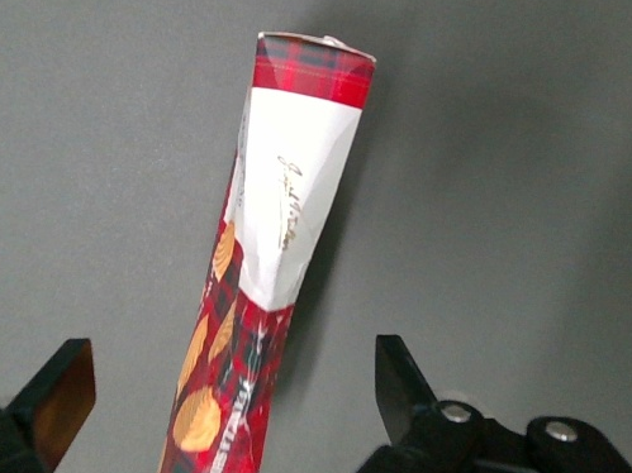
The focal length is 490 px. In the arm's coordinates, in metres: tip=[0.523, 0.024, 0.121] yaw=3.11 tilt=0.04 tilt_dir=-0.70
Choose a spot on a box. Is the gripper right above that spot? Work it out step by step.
Box: at (284, 191)
Going straight down, the gripper lands at: (233, 329)
Offset right in the picture ≈ 0.018 m
Offset up in the picture ≈ 0.051 m
Picture right, in the arm's axes = (cos(yaw), sin(yaw)) = (cos(3.11), sin(3.11)) = (-1.000, 0.032)
Picture up, in the arm's axes = (-sin(yaw), cos(yaw)) = (-0.032, -1.000)
Move = offset right × picture right + offset up × picture up = 0.018 × (-1.000, 0.032) + 0.051 × (-0.032, -1.000) = (-0.020, -0.050) m
Target = tip + move = (0.523, 0.024) + (-0.020, -0.050) = (0.503, -0.026) m
Distance to move = √((-0.020)² + (-0.050)²) = 0.054 m
Lined up (within 0.02 m)? 0.054 ≥ 0.02, so no
